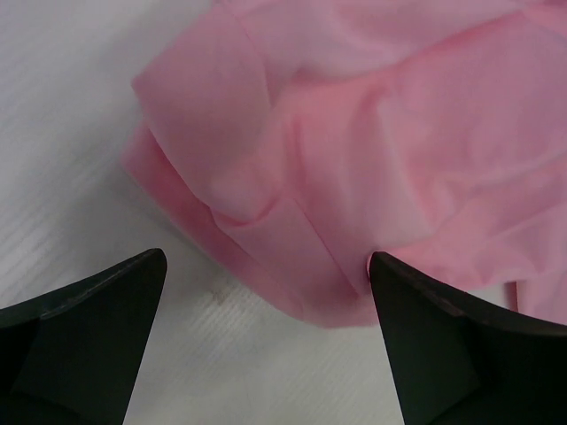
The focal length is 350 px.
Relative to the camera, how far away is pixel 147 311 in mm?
132

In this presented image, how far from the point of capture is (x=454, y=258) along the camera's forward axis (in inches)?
8.04

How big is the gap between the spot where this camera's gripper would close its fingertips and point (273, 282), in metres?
0.022

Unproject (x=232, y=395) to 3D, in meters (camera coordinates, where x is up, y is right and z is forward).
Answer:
(-0.095, -0.025, 0.183)

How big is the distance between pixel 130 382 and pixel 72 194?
3.17 inches

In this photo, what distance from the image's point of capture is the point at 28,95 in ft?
0.442

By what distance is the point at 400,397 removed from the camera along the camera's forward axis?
116 mm

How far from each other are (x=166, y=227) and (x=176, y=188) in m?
0.021

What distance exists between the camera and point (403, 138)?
179 mm

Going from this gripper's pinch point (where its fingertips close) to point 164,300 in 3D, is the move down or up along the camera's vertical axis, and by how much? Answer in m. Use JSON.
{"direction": "down", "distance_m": 0.022}

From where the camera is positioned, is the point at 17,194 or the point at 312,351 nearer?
the point at 17,194

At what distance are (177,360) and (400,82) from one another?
18.1 centimetres

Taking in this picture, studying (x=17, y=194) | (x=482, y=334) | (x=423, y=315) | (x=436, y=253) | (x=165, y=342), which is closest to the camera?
(x=482, y=334)

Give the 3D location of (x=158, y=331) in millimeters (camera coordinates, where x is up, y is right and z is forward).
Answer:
(-54, -58, 165)

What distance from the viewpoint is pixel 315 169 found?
160 millimetres

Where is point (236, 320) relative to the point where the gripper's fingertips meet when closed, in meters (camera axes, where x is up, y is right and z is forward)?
(-0.036, -0.017, 0.029)

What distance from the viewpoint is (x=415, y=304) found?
0.338ft

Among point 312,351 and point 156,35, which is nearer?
point 156,35

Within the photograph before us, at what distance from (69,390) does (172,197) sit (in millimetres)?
86

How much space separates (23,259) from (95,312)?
73mm

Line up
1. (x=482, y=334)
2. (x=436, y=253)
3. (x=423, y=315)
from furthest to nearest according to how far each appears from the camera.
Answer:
1. (x=436, y=253)
2. (x=423, y=315)
3. (x=482, y=334)

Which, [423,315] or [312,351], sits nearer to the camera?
[423,315]

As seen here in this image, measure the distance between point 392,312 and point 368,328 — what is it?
0.314 ft

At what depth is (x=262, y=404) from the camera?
191 millimetres

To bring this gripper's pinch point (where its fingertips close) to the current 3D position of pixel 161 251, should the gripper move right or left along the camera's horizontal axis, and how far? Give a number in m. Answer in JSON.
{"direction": "left", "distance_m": 0.045}

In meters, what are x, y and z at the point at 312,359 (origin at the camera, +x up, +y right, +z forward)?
(-0.082, 0.019, 0.199)

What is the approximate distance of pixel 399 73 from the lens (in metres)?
0.179
